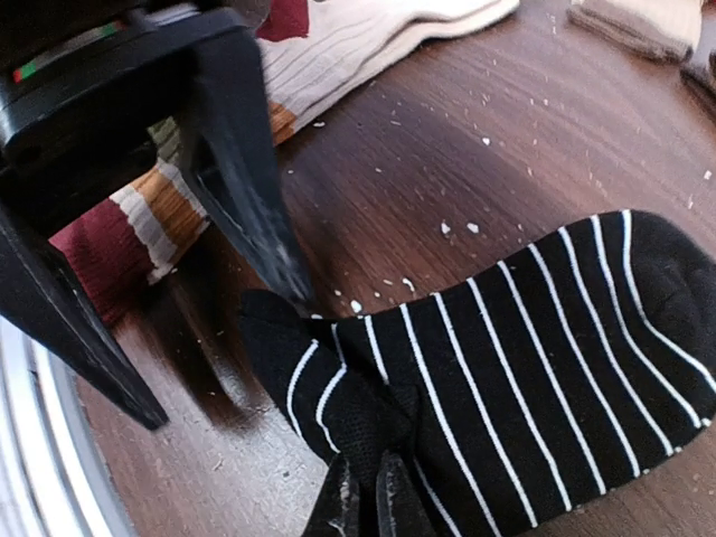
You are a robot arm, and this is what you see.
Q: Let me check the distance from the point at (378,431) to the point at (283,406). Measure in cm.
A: Approximately 2.8 centimeters.
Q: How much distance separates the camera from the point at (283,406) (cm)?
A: Approximately 9.9 centimeters.
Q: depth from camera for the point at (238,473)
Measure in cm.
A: Approximately 10.3 centimeters.
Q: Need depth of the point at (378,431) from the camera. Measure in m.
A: Approximately 0.088 meters.
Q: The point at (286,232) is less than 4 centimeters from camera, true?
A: No.
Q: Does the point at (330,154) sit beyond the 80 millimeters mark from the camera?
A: Yes.
